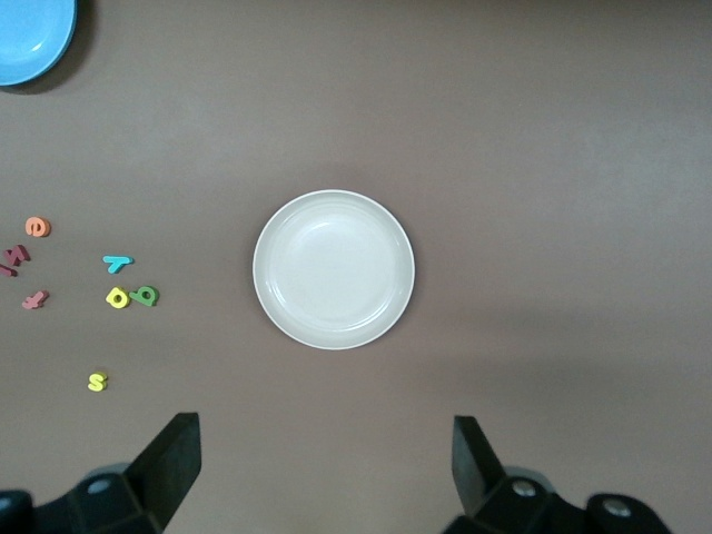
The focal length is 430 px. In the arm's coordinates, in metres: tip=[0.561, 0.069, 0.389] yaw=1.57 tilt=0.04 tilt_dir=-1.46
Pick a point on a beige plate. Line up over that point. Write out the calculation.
Beige plate: at (335, 270)
Where the gripper would land: (359, 279)
Offset right in the picture ≈ -0.030 m
Offset up in the picture ≈ 0.010 m
Picture right, in the arm's axes = (cos(yaw), sin(yaw)) = (cos(1.57), sin(1.57)) = (0.001, 1.000)
Picture up, in the arm's axes = (-sin(yaw), cos(yaw)) = (-1.000, 0.001)
Move = offset right × picture right + offset up × picture up = -0.030 × (0.001, 1.000) + 0.010 × (-1.000, 0.001) = (-0.010, -0.030) m
Target = tip + move = (0.561, 0.069) + (-0.010, -0.030) = (0.551, 0.039) m
Distance to move = √((-0.010)² + (-0.030)²) = 0.032 m
Already lined up (within 0.02 m)? 0.032 ≥ 0.02, so no
